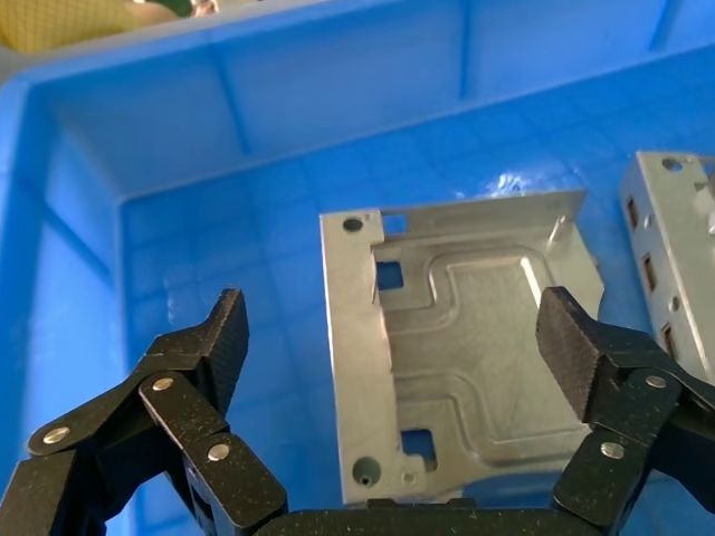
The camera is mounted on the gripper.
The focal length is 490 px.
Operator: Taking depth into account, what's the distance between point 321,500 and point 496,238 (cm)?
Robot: 14.6 cm
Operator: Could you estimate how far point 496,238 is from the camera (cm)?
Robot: 24.3 cm
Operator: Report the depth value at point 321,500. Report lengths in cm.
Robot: 19.2 cm
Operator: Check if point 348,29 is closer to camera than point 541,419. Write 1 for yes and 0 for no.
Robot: 0
